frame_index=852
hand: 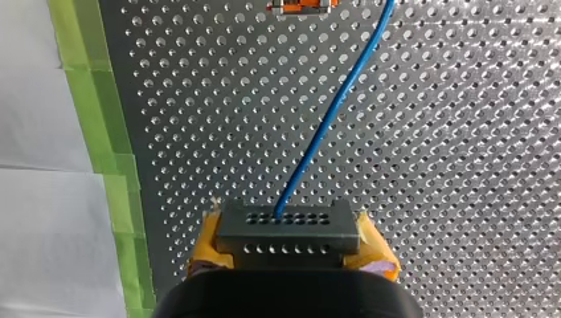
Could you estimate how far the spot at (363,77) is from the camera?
40.3 centimetres
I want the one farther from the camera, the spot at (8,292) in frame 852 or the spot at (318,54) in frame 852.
the spot at (8,292) in frame 852
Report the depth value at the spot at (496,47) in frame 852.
38.4 centimetres
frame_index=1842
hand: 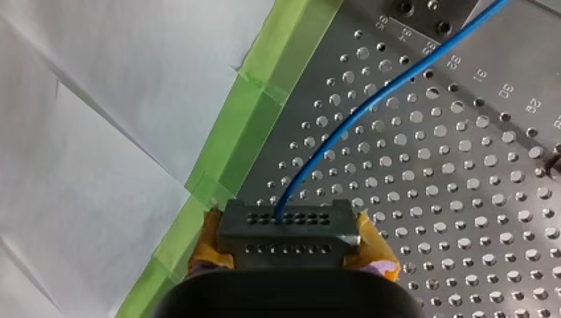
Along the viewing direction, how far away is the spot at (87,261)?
44.6 centimetres
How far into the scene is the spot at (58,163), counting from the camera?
44.7 centimetres
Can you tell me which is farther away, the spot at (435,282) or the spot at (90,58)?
the spot at (90,58)
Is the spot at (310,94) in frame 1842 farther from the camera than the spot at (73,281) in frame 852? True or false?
false
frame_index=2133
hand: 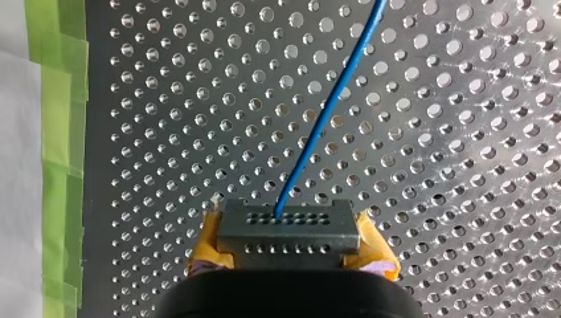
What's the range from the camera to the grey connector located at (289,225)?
12.2 centimetres
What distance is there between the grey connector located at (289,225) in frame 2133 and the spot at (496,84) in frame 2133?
19.5 centimetres
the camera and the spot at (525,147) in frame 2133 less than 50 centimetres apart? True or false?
true
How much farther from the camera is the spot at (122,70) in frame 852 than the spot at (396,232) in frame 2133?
11.1 centimetres
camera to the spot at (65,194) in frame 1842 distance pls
45.1 centimetres
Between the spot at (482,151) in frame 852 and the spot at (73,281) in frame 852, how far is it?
54.3 centimetres
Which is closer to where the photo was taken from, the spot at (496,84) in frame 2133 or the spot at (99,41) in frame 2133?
the spot at (496,84) in frame 2133
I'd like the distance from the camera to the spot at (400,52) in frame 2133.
25.7 centimetres
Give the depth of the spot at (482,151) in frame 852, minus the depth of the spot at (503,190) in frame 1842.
14.9 centimetres
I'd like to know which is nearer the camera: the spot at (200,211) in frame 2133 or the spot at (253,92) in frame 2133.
the spot at (253,92) in frame 2133
